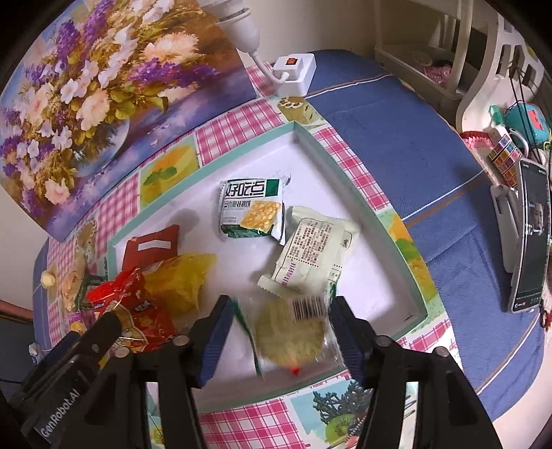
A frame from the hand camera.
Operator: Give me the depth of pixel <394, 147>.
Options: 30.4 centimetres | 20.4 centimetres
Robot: 20.4 centimetres
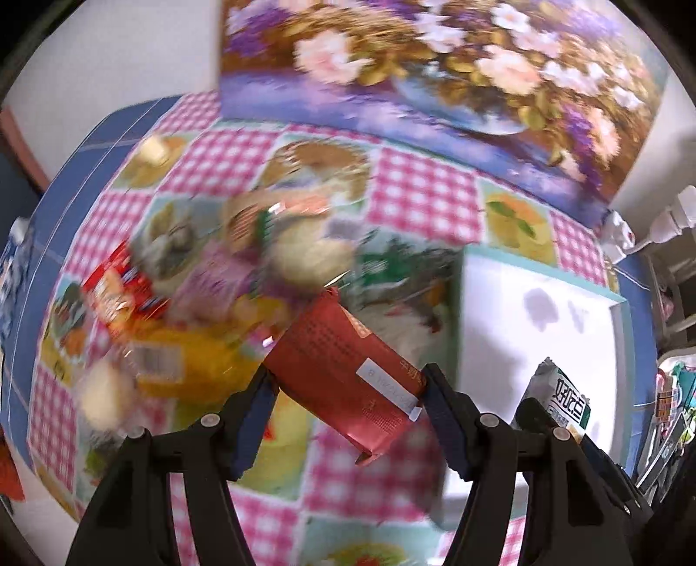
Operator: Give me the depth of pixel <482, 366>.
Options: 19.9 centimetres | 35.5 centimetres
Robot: 19.9 centimetres
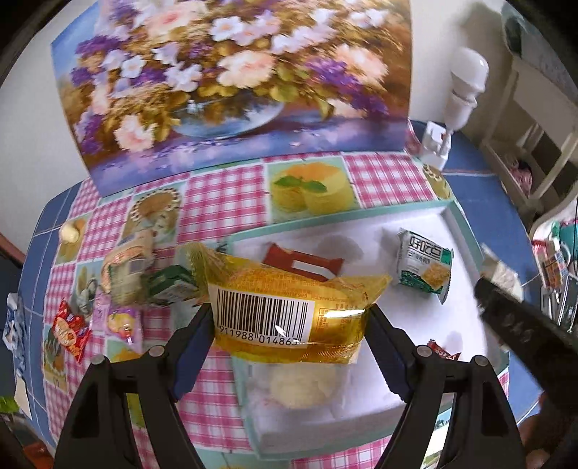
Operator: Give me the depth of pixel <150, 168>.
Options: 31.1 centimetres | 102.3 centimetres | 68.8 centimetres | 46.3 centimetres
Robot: 31.1 centimetres
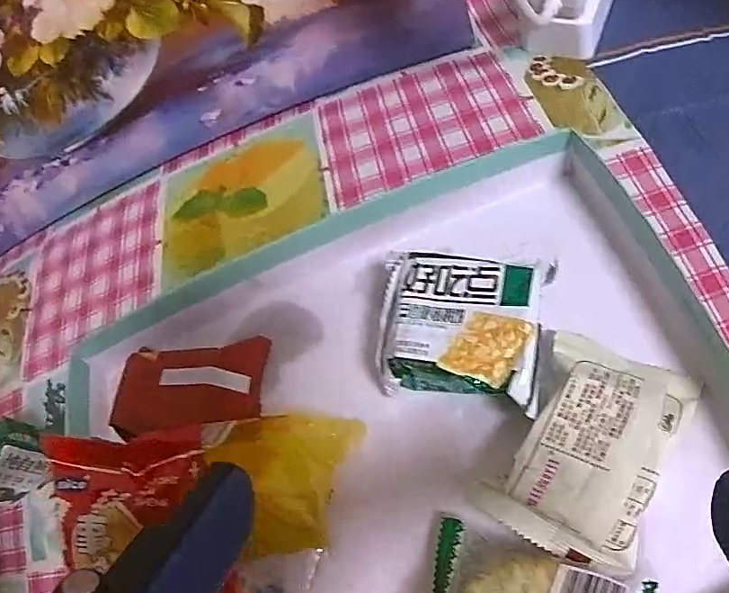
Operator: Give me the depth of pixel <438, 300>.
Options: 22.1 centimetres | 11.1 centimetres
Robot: 22.1 centimetres
